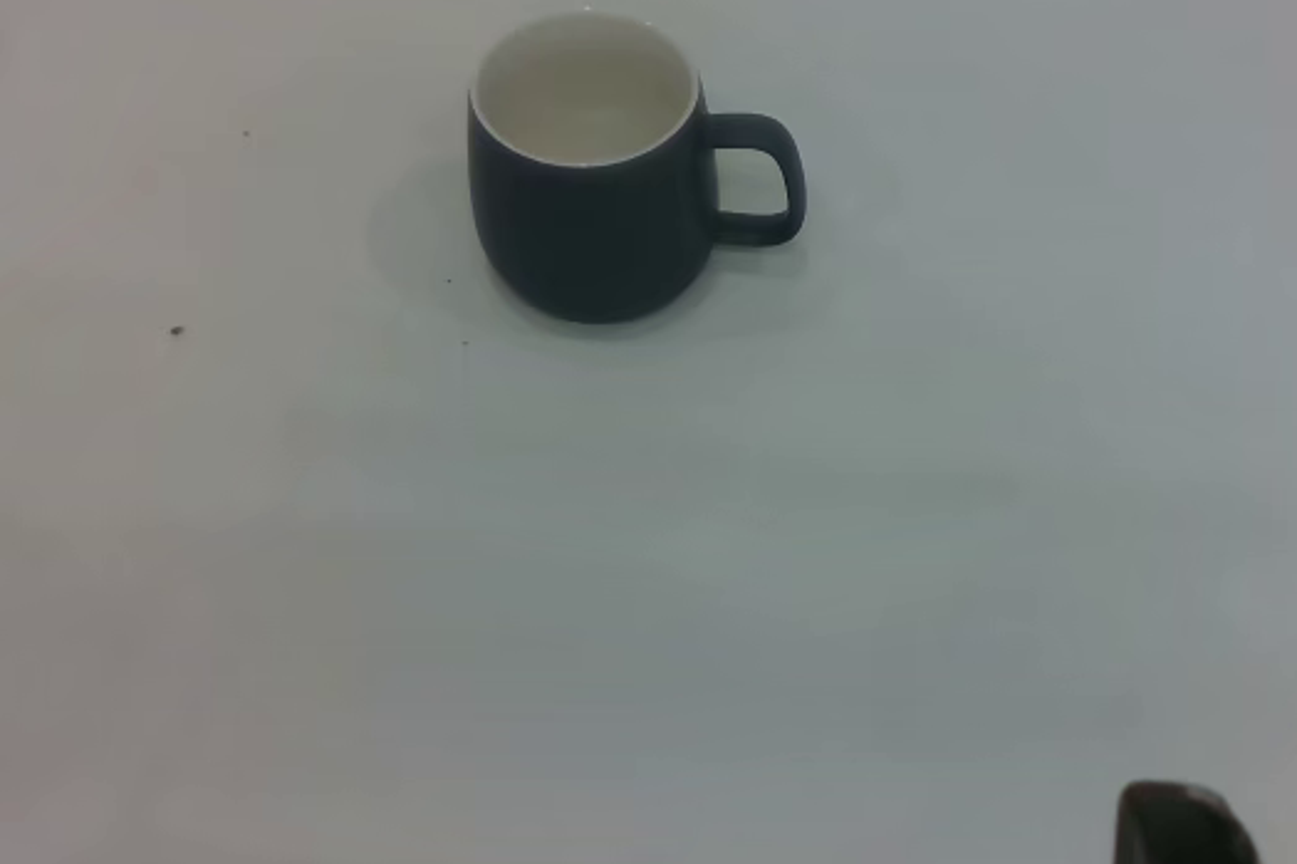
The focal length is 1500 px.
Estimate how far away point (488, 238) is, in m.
0.564
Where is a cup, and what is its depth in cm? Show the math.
Location: (597, 137)
Endpoints: (544, 18), (686, 285)
Span in the image = sqrt((686 - 544)**2 + (285 - 18)**2) = 302 px
Real span ~ 10.8 cm
Distance = focal length * real span / span in the image = 1500 * 10.8 / 302 = 53.6 cm
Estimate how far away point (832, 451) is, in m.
0.548
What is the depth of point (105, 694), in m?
0.491
